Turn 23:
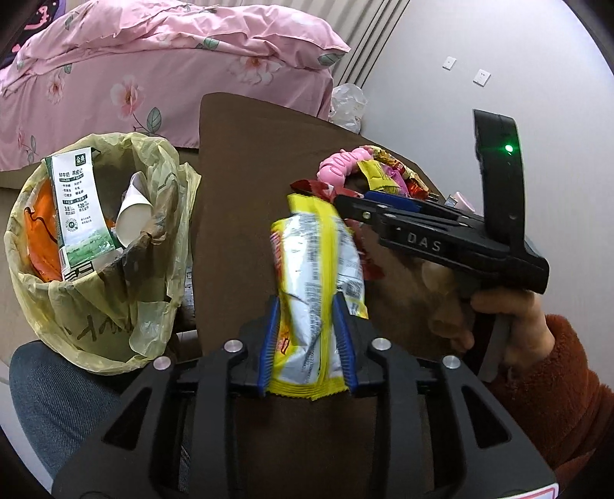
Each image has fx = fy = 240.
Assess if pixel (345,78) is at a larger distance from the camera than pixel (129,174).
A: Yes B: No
A: Yes

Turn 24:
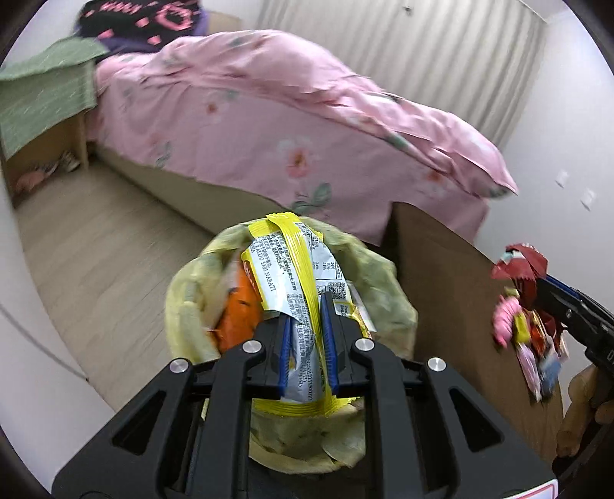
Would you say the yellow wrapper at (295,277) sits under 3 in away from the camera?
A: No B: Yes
A: No

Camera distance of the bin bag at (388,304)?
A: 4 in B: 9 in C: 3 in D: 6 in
B: 9 in

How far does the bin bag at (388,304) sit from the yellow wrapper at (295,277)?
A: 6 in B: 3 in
A: 6 in

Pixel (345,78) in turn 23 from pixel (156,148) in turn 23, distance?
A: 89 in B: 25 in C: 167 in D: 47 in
A: 89 in

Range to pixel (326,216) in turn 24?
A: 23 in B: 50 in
A: 23 in

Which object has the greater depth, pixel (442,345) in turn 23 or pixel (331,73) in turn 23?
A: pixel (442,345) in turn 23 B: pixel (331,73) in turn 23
B: pixel (331,73) in turn 23

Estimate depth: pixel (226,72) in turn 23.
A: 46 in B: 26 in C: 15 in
C: 15 in

